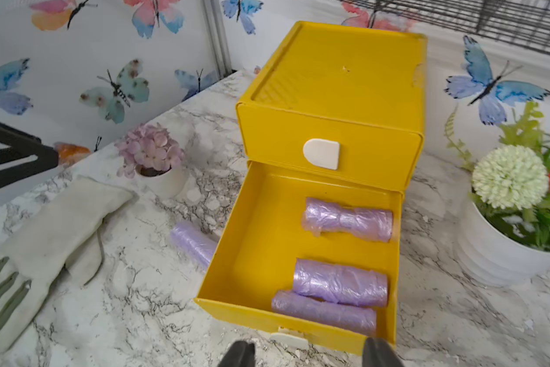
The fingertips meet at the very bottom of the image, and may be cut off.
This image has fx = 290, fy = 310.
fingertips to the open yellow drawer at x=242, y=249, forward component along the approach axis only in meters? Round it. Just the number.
0.23
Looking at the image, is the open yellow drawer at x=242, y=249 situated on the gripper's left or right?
left
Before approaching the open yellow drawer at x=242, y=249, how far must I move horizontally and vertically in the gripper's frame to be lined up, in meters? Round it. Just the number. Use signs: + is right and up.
-0.07, -0.13
